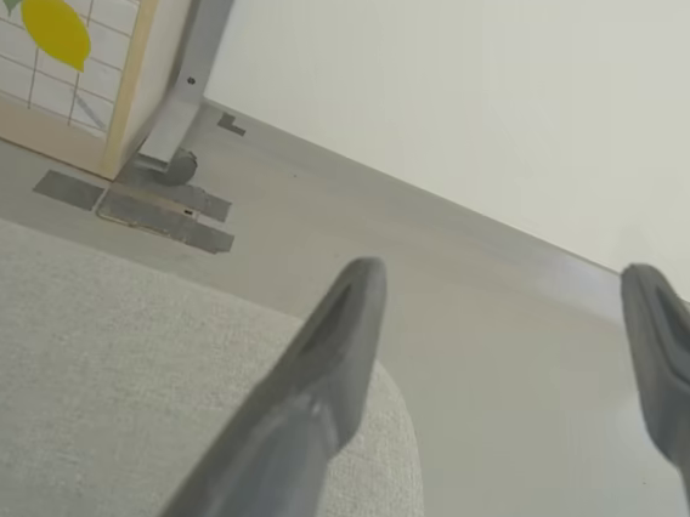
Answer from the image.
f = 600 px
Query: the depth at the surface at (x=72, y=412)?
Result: 34.0 centimeters
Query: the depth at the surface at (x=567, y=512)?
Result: 87.6 centimeters
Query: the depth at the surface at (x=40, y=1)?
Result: 75.3 centimeters
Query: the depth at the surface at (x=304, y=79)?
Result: 95.1 centimeters
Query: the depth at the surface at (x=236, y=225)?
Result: 104.5 centimeters
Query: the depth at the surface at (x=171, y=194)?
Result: 101.6 centimeters
